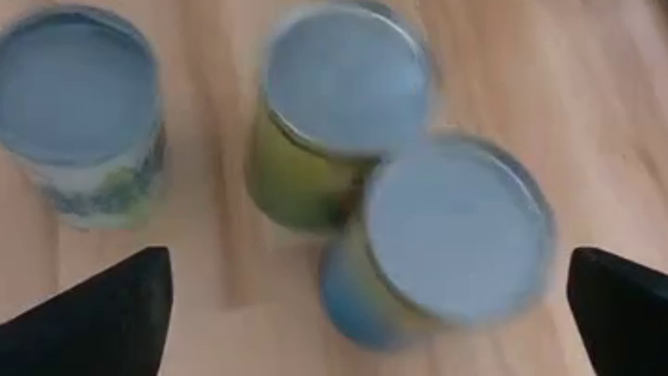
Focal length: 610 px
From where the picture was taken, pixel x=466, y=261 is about 209 mm away.
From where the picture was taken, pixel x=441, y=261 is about 207 mm away.
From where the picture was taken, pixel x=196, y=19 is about 331 mm away.
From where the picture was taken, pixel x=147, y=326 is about 93 mm away.
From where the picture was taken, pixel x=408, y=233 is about 207 mm away.
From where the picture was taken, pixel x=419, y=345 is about 290 mm away.
